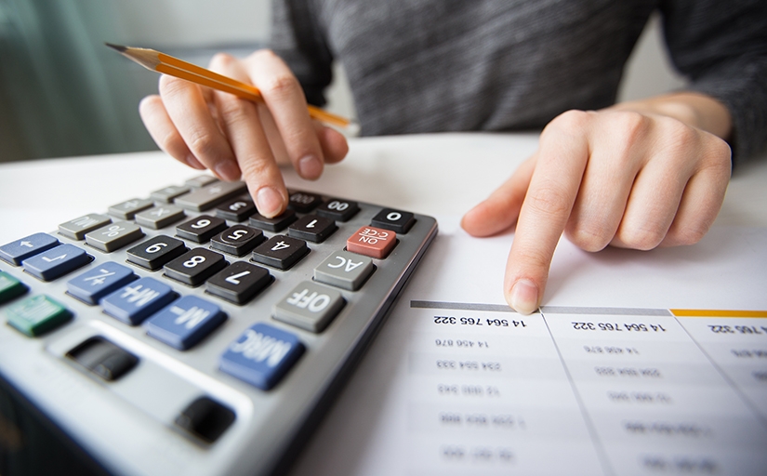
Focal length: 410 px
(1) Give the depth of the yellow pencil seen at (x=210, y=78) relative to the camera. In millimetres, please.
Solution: Roughly 236 millimetres
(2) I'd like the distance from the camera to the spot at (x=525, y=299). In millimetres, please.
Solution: Roughly 182 millimetres
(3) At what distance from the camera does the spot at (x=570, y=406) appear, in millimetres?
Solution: Roughly 144 millimetres
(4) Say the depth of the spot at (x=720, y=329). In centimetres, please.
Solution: Roughly 17.0 centimetres
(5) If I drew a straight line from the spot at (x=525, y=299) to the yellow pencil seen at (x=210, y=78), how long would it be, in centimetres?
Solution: Roughly 20.8 centimetres
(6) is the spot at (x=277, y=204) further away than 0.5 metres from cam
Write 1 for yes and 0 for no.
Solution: 0
